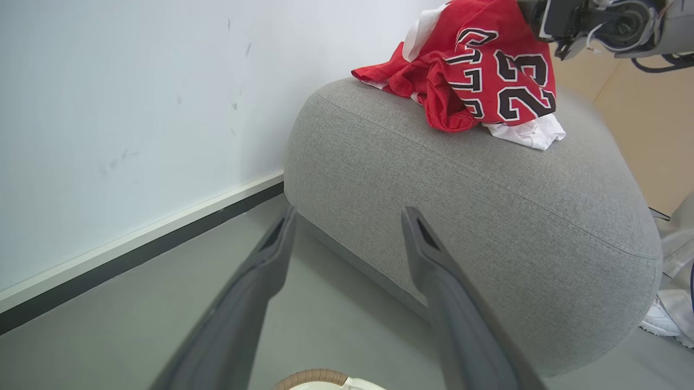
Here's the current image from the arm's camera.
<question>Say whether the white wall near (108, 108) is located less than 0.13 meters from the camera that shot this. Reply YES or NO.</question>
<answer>NO</answer>
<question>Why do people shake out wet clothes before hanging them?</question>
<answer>Shaking them out helps remove wrinkles so they dry smoother.</answer>
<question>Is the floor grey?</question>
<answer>Yes, the floor is grey.</answer>
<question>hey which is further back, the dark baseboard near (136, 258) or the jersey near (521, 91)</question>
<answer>Probably the dark baseboard.</answer>
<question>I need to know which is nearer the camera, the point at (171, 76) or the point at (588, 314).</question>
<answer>The point at (588, 314) is nearer the lens.</answer>
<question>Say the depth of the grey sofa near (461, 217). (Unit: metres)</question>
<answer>0.322 meters or so.</answer>
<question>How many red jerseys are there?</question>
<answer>There is one red jersey.</answer>
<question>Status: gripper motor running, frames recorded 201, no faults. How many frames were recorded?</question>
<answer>201 frames</answer>
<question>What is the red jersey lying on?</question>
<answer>A grey padded seat</answer>
